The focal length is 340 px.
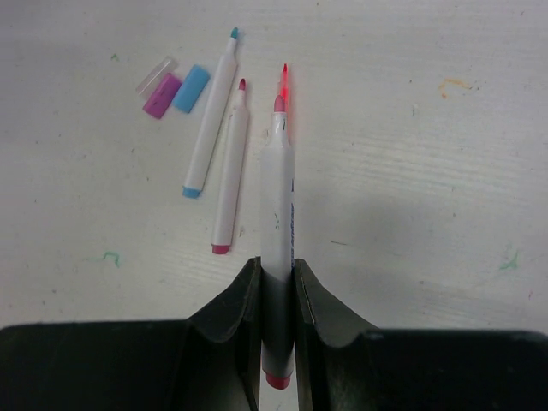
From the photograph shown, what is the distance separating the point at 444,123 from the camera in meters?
0.19

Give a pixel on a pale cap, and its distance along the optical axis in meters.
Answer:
(154, 75), 0.230 meters

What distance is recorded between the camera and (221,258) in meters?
0.23

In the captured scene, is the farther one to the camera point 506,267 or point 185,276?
point 185,276

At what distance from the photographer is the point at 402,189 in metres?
0.19

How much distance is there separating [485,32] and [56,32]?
0.30 metres

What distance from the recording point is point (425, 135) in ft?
0.62

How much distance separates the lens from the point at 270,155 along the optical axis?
4.83 inches

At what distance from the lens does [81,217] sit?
25.6 centimetres

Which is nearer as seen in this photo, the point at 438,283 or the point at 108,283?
the point at 438,283

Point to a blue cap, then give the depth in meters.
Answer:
(190, 88), 0.220 meters

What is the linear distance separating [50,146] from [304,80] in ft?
0.67

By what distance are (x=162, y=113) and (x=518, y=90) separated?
0.21 m

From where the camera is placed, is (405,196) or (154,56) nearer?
(405,196)

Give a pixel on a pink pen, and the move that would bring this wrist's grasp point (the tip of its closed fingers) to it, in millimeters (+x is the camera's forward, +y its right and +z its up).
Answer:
[229,171], offset (63, -31, 43)

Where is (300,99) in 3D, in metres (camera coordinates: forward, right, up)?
(0.207, 0.012, 0.068)

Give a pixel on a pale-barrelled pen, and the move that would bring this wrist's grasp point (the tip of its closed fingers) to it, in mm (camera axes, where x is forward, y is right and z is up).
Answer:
(276, 205), offset (-29, 0, 20)

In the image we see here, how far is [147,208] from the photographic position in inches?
9.45

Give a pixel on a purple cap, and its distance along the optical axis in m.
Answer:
[161,95], 0.226 m

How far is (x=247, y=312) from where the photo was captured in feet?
0.29

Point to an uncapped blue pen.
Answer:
(207, 119)

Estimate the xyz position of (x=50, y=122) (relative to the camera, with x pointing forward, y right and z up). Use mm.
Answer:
(261, -181, 70)
